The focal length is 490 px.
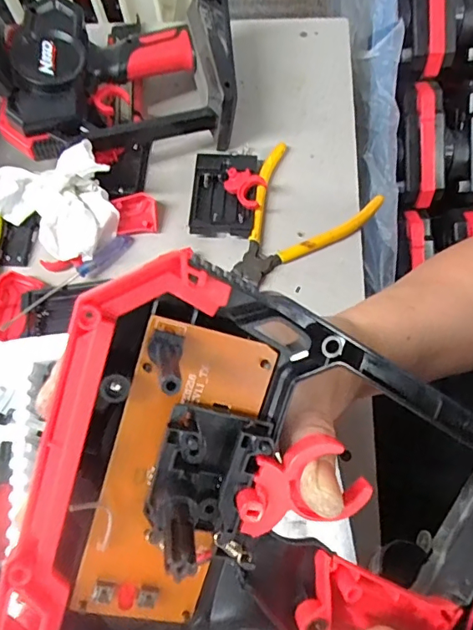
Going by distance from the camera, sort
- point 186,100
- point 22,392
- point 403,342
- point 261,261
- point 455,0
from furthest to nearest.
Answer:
point 455,0 > point 186,100 > point 261,261 > point 22,392 > point 403,342

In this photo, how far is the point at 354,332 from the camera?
240 millimetres

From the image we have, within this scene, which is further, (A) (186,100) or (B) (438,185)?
(B) (438,185)

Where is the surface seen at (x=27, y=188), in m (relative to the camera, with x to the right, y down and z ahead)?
(-0.179, -0.109, 0.417)

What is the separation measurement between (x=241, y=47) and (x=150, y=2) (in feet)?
0.385

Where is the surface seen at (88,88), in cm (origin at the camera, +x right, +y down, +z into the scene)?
(-12.3, -18.7, 40.3)

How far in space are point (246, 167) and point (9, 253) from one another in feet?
0.720

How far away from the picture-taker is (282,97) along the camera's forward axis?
478mm

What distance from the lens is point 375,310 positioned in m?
0.253

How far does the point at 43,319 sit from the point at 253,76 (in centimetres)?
30.8

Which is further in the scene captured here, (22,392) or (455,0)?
(455,0)

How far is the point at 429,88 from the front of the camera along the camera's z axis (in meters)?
0.560

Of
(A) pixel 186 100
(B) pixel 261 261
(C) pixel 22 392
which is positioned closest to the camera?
(C) pixel 22 392

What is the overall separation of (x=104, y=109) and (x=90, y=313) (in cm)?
33.6

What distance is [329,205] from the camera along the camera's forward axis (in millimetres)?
426

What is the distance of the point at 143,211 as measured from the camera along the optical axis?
422mm

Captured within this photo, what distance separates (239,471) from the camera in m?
0.144

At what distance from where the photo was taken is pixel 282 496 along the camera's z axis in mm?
147

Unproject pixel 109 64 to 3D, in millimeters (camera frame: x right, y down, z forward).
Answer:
(-108, -214, 416)

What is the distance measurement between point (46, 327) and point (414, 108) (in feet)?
1.538

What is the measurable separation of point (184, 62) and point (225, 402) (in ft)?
1.268

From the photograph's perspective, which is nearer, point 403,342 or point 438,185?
point 403,342

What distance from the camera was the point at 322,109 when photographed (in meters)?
0.465
